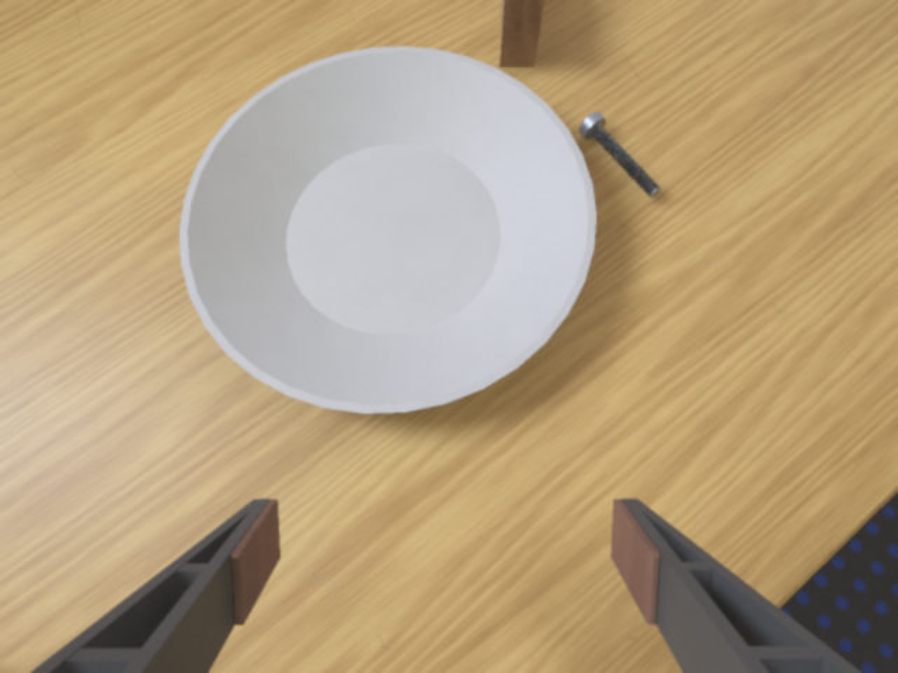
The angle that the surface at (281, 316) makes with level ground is 31 degrees.
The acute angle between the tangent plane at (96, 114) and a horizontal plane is 0 degrees.
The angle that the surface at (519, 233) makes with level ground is 27 degrees.
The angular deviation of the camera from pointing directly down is 19 degrees.
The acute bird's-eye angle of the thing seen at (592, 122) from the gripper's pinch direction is 56 degrees.
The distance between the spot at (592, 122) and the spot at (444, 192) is 0.069 m.
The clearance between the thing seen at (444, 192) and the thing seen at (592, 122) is 0.021 m.
